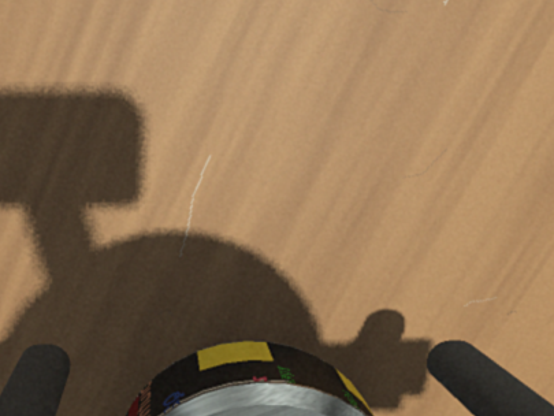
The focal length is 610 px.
Prompt: what is distance of pixel x=283, y=6 to the camera
Response: about 17.1cm

Prompt: what is distance of pixel x=93, y=36 to the camera
Response: about 16.3cm

Prompt: what is distance of pixel x=437, y=179 to the camera
Response: about 19.0cm

Prompt: what is distance of pixel x=104, y=207 to the camera
Response: about 17.3cm

Prompt: what is distance of pixel x=208, y=173 to the camera
Response: about 17.7cm

Prompt: what is distance of pixel x=225, y=260 to the camera
Response: about 18.3cm

Prompt: From where this photo was taken, how far away is pixel x=252, y=32?
Response: about 17.1cm

Prompt: If you measured straight from pixel x=208, y=173 to pixel x=93, y=36 with a ruler, what would you get?
Response: about 4.9cm

